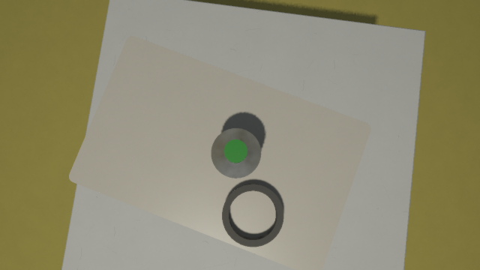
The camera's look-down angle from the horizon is 84 degrees.
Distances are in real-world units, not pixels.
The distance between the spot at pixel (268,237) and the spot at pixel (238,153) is 18.1cm.
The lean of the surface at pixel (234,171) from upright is 37 degrees.
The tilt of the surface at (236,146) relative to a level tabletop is 0 degrees.
